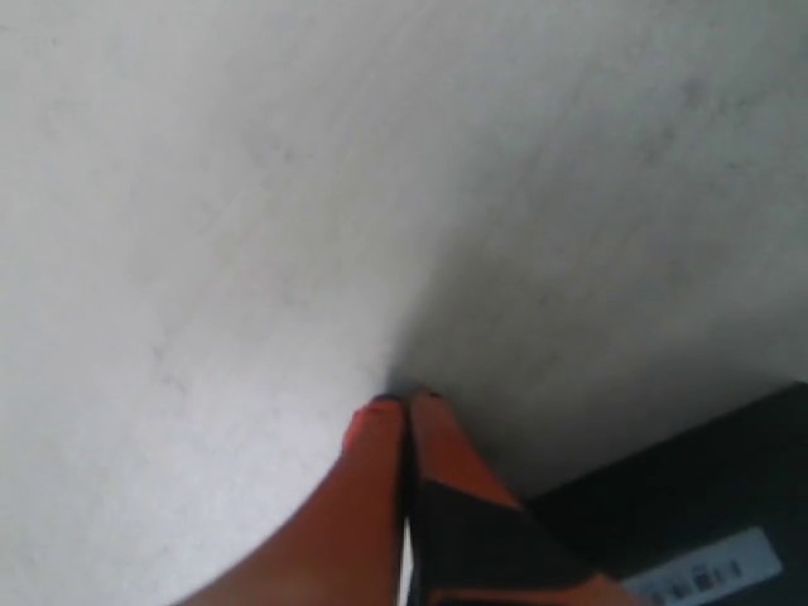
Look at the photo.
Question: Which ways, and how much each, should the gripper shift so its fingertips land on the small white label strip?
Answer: Reaching the small white label strip means the fingers travel 4.9 centimeters to the right, 0.1 centimeters down and 2.8 centimeters back.

